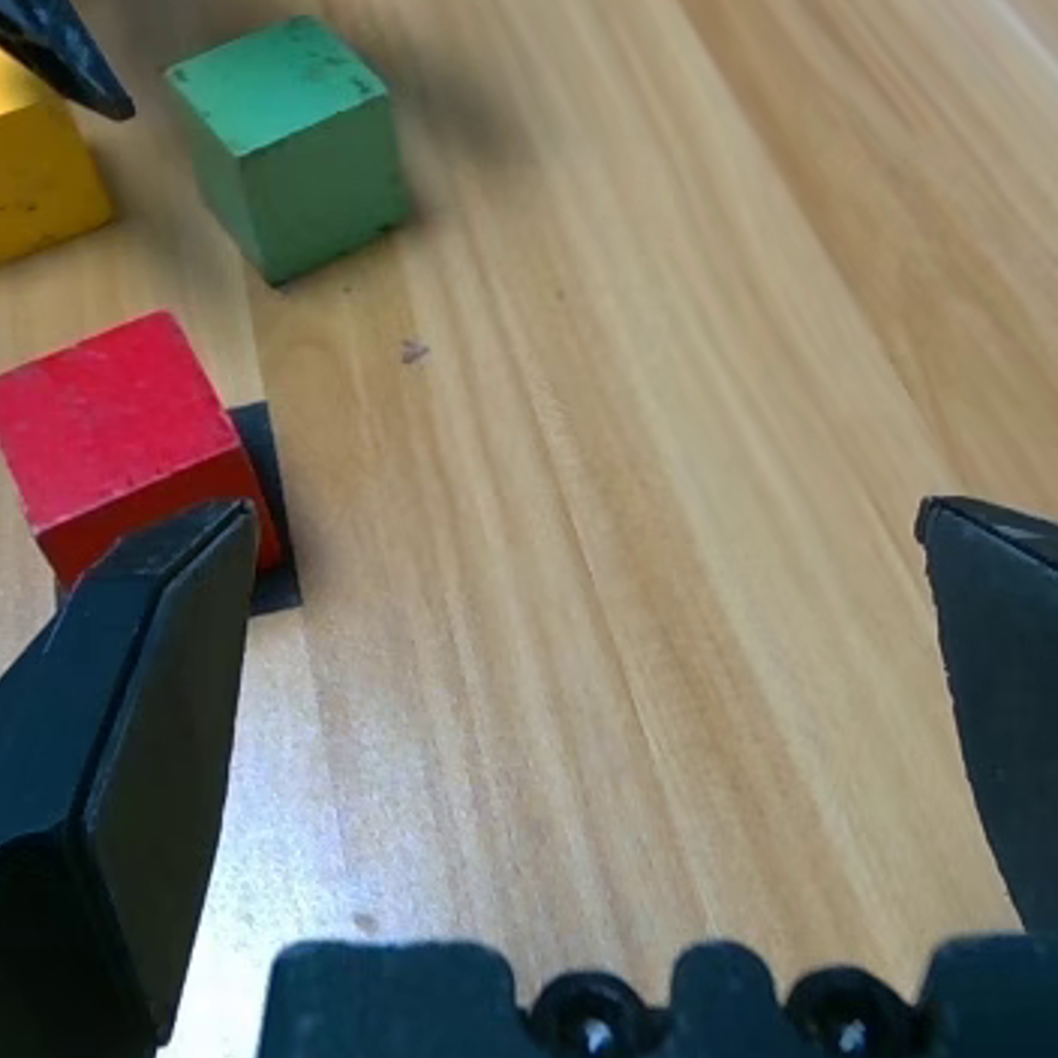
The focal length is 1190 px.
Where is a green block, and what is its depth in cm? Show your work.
Pixel: (290, 121)
Endpoints: (252, 37), (339, 254)
Apparent span = √((339 − 252)² + (254 − 37)²) = 234 px
Physical span ≈ 5.5 cm
Depth = focal length × physical span / apparent span = 1190 × 5.5 / 234 = 28.0 cm
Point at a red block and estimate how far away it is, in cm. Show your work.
Pixel: (115, 434)
Endpoints: (24, 510), (235, 431)
Apparent span = √((235 − 24)² + (510 − 431)²) = 225 px
Physical span ≈ 3.9 cm
Depth = focal length × physical span / apparent span = 1190 × 3.9 / 225 = 20.6 cm
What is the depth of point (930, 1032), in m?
0.060
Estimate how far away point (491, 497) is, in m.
0.249
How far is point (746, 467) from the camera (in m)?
0.251
